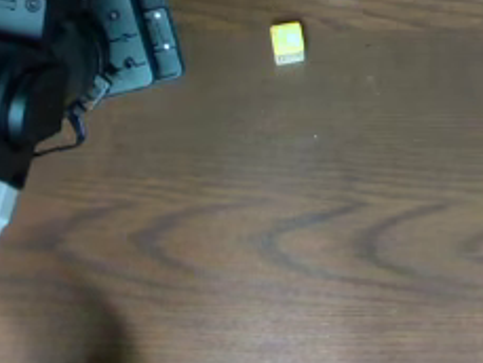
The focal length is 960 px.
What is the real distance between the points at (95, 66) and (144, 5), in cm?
6.8
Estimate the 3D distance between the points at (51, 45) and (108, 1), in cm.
9.9
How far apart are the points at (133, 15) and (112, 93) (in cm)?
5.1
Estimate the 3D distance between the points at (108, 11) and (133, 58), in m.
0.03
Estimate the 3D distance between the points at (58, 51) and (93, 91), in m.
0.10
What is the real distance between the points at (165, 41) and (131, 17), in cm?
3.1
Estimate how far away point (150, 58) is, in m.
0.61
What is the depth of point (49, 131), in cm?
46.7
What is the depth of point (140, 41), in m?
0.60
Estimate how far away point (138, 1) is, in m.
0.62
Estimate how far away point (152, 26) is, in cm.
61.6
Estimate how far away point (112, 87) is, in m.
0.60
